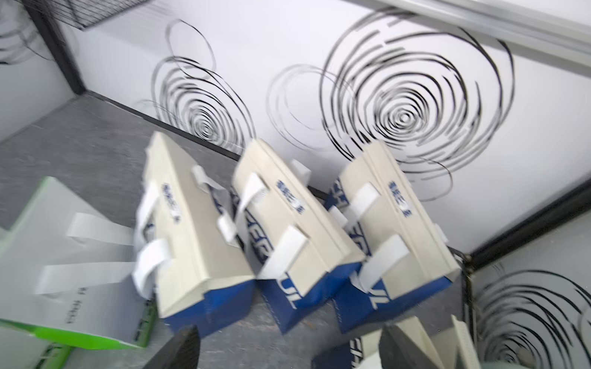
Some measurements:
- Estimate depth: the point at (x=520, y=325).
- 46 centimeters
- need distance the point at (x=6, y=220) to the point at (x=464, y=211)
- 96 centimeters
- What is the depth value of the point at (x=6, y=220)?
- 49 centimeters
